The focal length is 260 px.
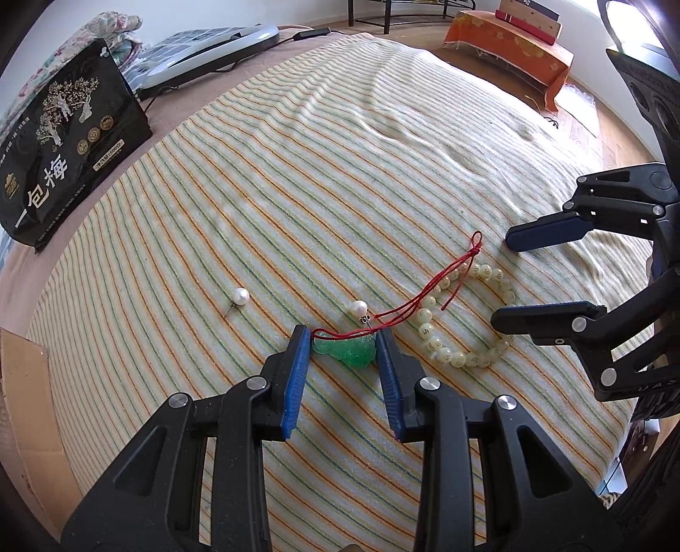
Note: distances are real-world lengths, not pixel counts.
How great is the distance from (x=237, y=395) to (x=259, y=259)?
0.273 feet

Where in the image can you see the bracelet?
(429, 336)

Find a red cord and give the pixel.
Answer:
(425, 293)

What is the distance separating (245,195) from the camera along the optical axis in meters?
0.16

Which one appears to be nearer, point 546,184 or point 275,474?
point 275,474

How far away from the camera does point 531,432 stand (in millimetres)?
49

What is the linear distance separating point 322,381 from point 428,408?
57 millimetres

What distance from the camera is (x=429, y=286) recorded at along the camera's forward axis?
0.13 meters

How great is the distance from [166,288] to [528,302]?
216mm

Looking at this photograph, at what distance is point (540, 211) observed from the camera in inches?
5.90

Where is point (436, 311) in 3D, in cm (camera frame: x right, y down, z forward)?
(4.9, 2.2, 12.7)

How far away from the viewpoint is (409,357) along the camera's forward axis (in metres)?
0.09

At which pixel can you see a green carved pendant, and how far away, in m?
[344, 355], 0.117 m

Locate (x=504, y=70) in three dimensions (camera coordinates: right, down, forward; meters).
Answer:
(0.956, -1.159, 0.973)

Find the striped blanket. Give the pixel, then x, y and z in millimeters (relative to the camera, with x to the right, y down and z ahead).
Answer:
(340, 170), at (-1, -64, 164)

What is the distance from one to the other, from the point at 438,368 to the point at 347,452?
0.195 ft

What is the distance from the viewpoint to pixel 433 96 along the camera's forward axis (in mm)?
210

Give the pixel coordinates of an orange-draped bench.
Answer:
(510, 47)

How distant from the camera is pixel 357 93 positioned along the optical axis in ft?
0.68

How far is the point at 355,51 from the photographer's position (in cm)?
25.2

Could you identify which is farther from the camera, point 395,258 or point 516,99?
point 516,99
